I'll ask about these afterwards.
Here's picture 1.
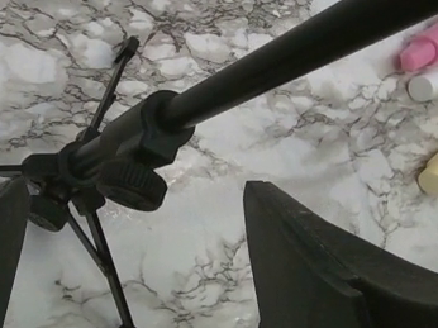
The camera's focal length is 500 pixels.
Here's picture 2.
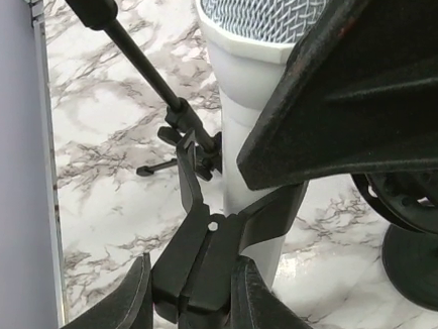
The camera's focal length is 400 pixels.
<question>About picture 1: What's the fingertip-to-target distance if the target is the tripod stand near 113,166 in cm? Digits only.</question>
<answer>1.2</answer>
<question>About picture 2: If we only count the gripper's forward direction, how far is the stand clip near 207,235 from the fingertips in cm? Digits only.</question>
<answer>0.9</answer>
